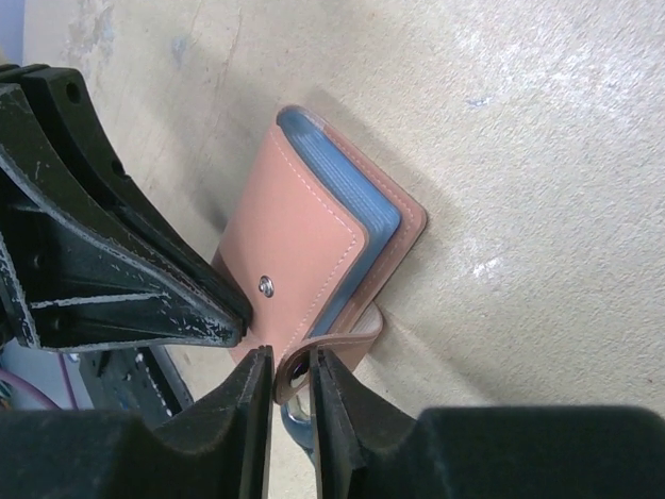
lens-to-pixel 455,375 distance (mm) = 156
lens-to-pixel 309,238 distance (mm) = 159
lens-to-pixel 75,201 distance (mm) = 153
lens-to-pixel 343,170 distance (mm) = 165
lens-to-pixel 658,237 distance (mm) = 115
